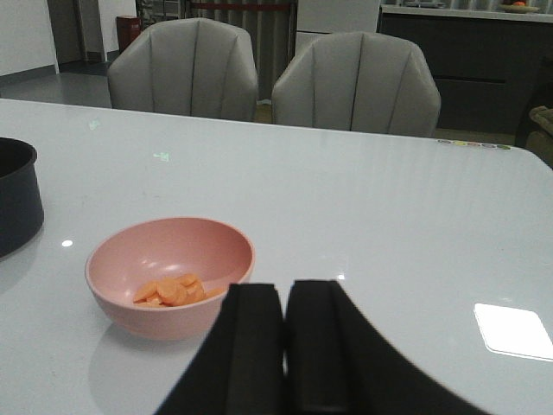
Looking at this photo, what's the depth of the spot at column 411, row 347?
13.9 in
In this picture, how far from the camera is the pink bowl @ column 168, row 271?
16.1 in
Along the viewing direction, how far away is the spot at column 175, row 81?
54.5 in
